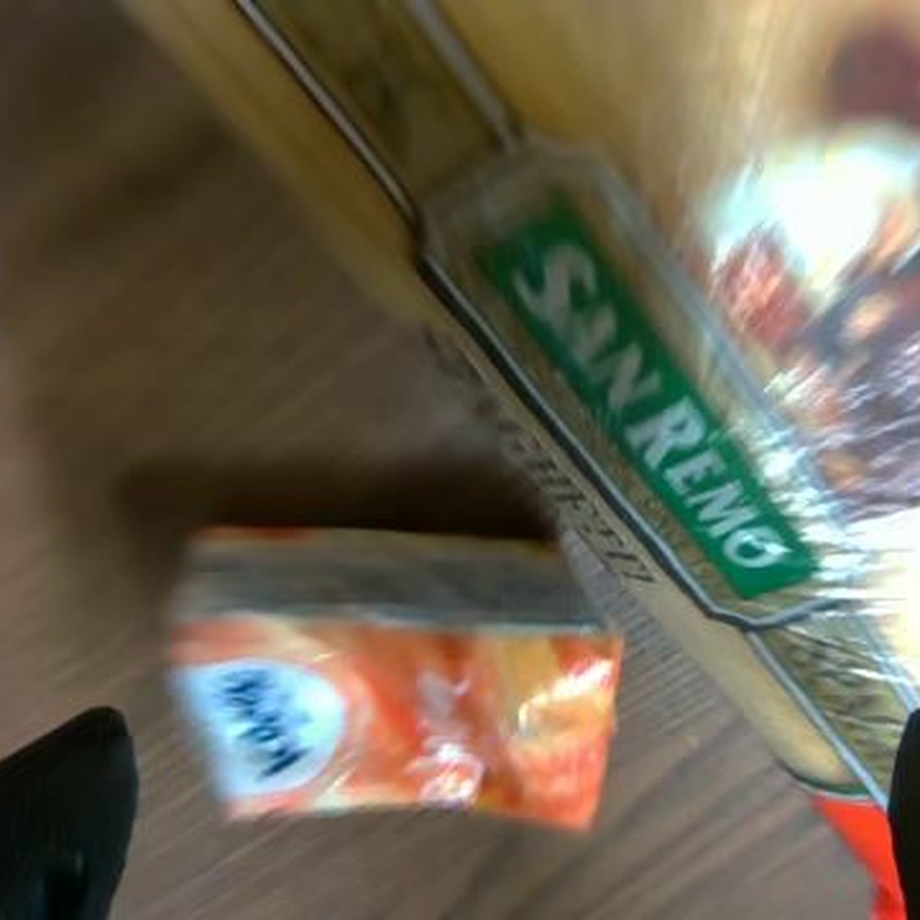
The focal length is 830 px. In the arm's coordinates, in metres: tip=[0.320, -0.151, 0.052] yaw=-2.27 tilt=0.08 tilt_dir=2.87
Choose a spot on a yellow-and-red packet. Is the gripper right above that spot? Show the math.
Yellow-and-red packet: pixel (399, 655)
Where the gripper would land: (486, 474)
Gap right in the picture ≈ -0.014 m
Gap up in the picture ≈ -0.017 m
Picture right, in the arm's axes = (cos(yaw), sin(yaw)) = (cos(-2.27), sin(-2.27)) = (-0.644, -0.765)
Picture up, in the arm's axes = (-sin(yaw), cos(yaw)) = (0.765, -0.644)
Move = gap right × picture right + gap up × picture up = -0.014 × (-0.644, -0.765) + (-0.017) × (0.765, -0.644) = (-0.004, 0.022) m
New position = tip + move = (0.320, -0.151) + (-0.004, 0.022) = (0.316, -0.129) m
Length of the move = √((-0.004)² + 0.022²) = 0.022 m
Lined up (within 0.02 m)? 0.022 ≥ 0.02, so no
